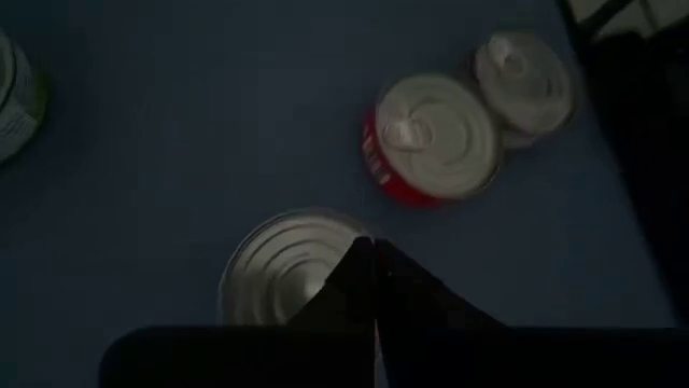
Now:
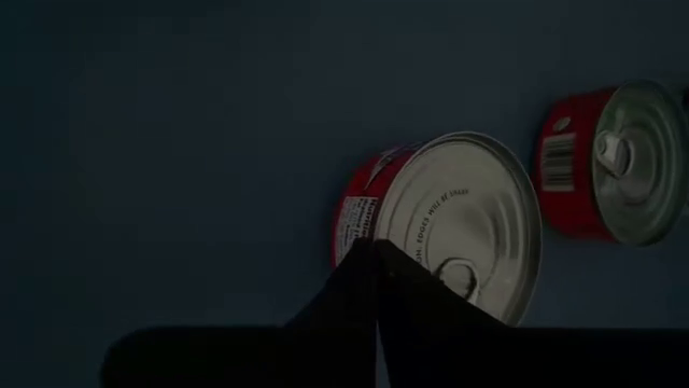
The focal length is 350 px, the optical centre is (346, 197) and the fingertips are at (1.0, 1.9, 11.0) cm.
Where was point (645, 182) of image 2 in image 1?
[458, 140]
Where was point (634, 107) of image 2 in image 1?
[414, 90]
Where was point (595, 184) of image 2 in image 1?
[402, 169]
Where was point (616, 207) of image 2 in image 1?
[435, 172]
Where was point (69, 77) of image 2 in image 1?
out of view
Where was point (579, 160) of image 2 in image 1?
[379, 156]
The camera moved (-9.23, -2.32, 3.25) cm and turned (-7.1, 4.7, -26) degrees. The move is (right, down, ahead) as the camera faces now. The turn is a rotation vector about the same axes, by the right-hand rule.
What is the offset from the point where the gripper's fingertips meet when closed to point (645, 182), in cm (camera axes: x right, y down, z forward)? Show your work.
Match in image 1: (458, 140)
Lens distortion: small
Without the rotation = (458, 140) rotated by (7.1, -4.7, 26) degrees = (453, 147)
Disparity in x = 453 - 645 = -192 px
Pixels from centre = 453 - 346 = 107 px
Depth = (focal length * move right - pixels from centre * move ahead) / disparity = (350 * (-9.23) - 107 * 3.25) / (-192) = (-3230.5 - 347.75) / (-192) = -3578.25 / (-192) = 18.6 cm
Right of the camera: about 16.1 cm
Down from the camera: about -0.8 cm
Offset = (right, down, depth) - fingertips = (16.1, -0.8, 18.6) - (1.0, 1.9, 11.0) = (15.1, -2.7, 7.6) cm
Between the fingers? no
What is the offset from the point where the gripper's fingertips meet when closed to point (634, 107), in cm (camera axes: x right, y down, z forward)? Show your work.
Match in image 1: (414, 90)
Lens distortion: small
Without the rotation = (414, 90) rotated by (7.1, -4.7, 26) degrees = (438, 80)
Disparity in x = 438 - 634 = -196 px
Pixels from centre = 438 - 346 = 92 px
Depth = (focal length * move right - pixels from centre * move ahead) / disparity = (350 * (-9.23) - 92 * 3.25) / (-196) = (-3230.5 - 299) / (-196) = -3529.5 / (-196) = 18.0 cm
Right of the camera: about 15.0 cm
Down from the camera: about -4.7 cm
Offset = (right, down, depth) - fingertips = (15.0, -4.7, 18.0) - (1.0, 1.9, 11.0) = (14.0, -6.6, 7.0) cm
Between the fingers? no
